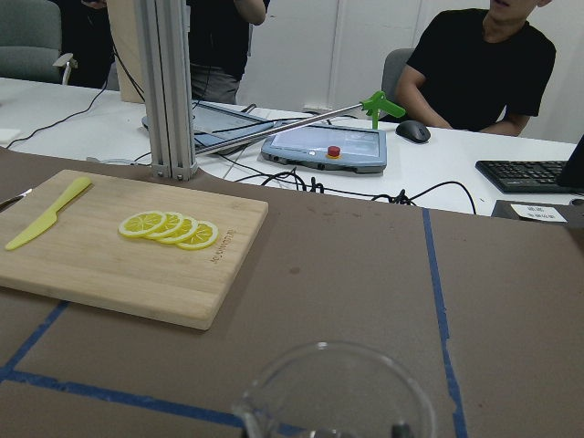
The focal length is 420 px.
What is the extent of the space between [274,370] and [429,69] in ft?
4.652

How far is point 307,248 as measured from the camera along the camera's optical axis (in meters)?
0.550

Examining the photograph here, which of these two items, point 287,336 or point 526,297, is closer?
point 287,336

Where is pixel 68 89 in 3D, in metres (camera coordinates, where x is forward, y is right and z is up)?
(1.381, -0.735, 0.419)

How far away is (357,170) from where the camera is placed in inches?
37.99

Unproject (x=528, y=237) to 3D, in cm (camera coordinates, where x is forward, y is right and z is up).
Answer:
(60.5, 33.8, -2.9)

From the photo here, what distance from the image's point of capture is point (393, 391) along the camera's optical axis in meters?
0.392

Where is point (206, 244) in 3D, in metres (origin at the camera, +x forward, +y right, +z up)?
(0.510, -0.104, -0.032)

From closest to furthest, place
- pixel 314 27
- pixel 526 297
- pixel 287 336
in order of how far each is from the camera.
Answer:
1. pixel 287 336
2. pixel 526 297
3. pixel 314 27

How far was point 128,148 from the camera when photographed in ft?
3.362

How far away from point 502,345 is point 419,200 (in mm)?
491

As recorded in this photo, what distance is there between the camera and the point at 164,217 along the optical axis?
1.758 ft

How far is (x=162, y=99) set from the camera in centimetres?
60.7

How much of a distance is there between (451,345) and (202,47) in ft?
4.661

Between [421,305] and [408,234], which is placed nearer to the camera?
[421,305]

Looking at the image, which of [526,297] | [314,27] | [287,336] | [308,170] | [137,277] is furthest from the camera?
[314,27]

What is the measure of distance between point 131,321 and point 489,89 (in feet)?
4.796

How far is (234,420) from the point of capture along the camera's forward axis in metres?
0.346

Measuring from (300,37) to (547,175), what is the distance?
5.673 feet

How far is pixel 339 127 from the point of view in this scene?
3.741ft

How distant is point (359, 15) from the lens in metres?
2.253

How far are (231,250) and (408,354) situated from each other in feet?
0.755

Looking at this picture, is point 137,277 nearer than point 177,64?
Yes
